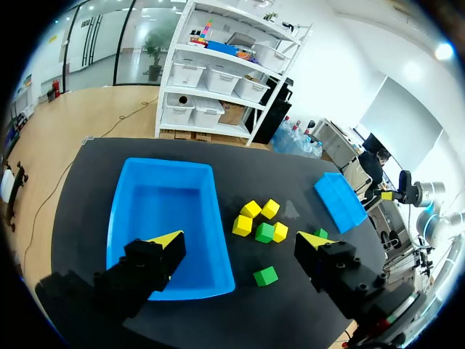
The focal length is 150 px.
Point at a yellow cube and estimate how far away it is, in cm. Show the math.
Pixel: (243, 223)
Opposite edges: (239, 235), (245, 216)
Span in the image = √((245 - 239)² + (235 - 216)²) = 20 px
Actual span ≈ 4.0 cm
Distance from the camera = focal length · actual span / span in the image = 150 · 4.0 / 20 = 30.0 cm
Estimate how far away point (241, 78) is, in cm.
121.4
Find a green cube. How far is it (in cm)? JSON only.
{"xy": [265, 276], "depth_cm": 22.7}
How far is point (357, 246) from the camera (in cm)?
42.2
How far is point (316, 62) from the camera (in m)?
1.544
